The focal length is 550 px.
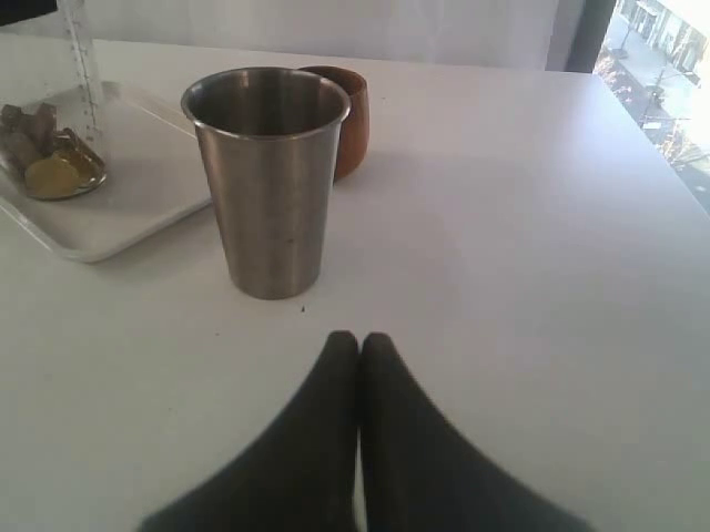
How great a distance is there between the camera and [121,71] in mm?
647

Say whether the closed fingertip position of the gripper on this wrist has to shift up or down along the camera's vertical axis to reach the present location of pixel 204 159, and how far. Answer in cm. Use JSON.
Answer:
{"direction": "up", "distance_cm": 7.9}

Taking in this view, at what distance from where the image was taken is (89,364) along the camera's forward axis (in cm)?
30.1

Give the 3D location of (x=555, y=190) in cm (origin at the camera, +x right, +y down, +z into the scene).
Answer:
(17.4, -4.6, 47.4)

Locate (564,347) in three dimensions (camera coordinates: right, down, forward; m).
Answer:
(0.125, 0.062, 0.327)

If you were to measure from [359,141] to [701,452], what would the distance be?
0.310 metres

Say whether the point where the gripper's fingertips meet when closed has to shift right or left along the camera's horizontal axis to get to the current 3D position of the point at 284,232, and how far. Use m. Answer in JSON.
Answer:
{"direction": "left", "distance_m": 0.040}

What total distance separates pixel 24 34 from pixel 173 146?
164mm

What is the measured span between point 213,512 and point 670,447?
0.289 metres

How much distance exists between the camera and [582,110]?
0.617 meters

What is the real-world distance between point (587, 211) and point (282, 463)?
43.2cm

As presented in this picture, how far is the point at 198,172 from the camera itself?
0.466 meters

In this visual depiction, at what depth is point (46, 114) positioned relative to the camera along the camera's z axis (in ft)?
1.247

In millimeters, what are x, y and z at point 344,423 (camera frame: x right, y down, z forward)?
(-1, 27, 82)

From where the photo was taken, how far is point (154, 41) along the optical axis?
755 mm

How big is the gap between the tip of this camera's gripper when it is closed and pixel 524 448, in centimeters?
18.6

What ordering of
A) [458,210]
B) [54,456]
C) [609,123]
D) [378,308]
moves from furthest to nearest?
[609,123]
[458,210]
[378,308]
[54,456]

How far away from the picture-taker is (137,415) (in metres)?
0.277

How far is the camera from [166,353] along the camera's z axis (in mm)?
310

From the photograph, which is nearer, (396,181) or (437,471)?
(437,471)

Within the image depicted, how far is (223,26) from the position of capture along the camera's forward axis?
732mm

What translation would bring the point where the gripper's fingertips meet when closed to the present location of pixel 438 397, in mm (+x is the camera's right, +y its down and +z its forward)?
(44, 49, 174)

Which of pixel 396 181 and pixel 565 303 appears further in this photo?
pixel 396 181

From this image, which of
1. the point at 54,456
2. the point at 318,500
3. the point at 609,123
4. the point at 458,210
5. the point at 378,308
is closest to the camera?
the point at 318,500

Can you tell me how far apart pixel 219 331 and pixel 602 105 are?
1.701 feet

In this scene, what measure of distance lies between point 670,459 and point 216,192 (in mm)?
269

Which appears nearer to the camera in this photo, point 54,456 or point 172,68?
point 54,456
